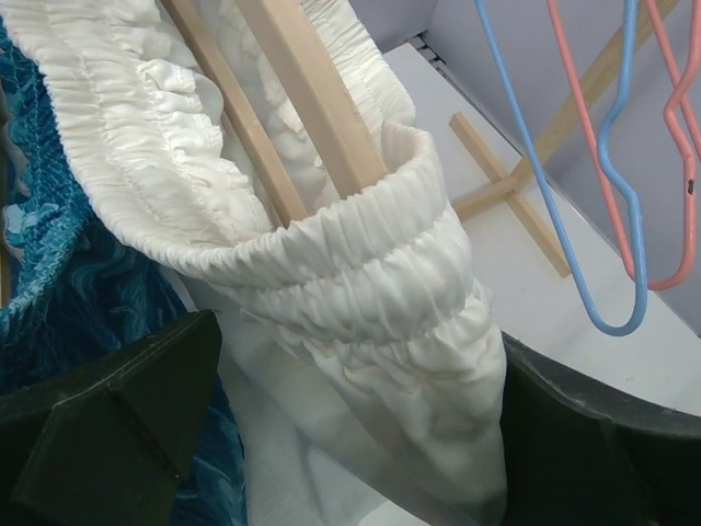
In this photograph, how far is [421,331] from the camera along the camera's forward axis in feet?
0.281

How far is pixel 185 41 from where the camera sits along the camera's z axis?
5.40 inches

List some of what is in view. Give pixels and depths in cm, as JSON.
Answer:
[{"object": "white shorts", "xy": [374, 275], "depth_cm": 8.2}]

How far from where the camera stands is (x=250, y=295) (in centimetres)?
9.3

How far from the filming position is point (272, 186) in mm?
125

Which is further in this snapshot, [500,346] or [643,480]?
[500,346]

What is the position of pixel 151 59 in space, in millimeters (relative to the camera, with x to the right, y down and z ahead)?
(-54, -55, 128)

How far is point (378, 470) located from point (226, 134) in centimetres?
9.7

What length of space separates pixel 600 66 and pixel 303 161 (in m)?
0.436

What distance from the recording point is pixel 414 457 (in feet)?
0.321

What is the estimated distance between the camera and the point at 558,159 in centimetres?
71.5

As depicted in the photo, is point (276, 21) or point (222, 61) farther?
point (222, 61)

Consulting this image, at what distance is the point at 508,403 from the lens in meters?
0.098

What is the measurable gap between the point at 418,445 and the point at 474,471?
1.4cm

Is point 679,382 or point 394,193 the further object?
point 679,382

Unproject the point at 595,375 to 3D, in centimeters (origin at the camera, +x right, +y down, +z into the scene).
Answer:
(29.8, 13.7, 57.3)

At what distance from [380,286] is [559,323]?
1.901 ft

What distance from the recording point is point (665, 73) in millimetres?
527
